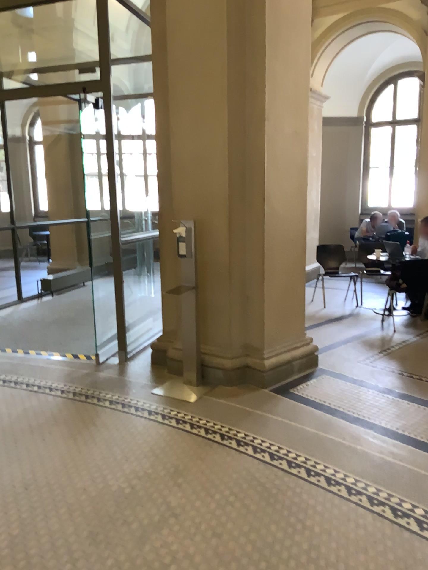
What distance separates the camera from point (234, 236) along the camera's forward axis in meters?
3.76

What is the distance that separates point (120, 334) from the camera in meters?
4.34

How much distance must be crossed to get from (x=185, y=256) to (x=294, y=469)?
1731 mm

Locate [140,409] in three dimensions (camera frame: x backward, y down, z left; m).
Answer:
(-3.45, 0.92, 0.54)

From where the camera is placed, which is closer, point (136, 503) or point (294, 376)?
point (136, 503)

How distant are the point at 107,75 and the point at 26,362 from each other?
2610mm

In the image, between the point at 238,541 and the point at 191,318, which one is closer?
the point at 238,541

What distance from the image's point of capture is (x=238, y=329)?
12.7ft

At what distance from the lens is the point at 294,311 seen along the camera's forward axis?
13.3ft

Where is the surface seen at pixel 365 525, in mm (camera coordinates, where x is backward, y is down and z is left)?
(-2209, 1129, -702)

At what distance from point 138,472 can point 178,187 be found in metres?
2.21

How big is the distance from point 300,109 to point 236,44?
70 centimetres

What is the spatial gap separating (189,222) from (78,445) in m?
1.77

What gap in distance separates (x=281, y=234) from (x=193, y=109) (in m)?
1.19

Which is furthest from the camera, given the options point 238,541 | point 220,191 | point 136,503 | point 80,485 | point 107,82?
point 107,82

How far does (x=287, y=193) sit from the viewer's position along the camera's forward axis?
377 cm

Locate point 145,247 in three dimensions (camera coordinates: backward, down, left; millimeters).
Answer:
(-4508, -344, 665)

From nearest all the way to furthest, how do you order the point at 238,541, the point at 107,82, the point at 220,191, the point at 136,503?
the point at 238,541, the point at 136,503, the point at 220,191, the point at 107,82

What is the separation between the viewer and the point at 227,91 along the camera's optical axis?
139 inches

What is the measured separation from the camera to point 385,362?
168 inches

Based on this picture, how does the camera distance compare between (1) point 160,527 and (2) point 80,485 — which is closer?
(1) point 160,527

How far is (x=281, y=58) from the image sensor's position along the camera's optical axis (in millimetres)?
3559

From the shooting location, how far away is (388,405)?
3455mm
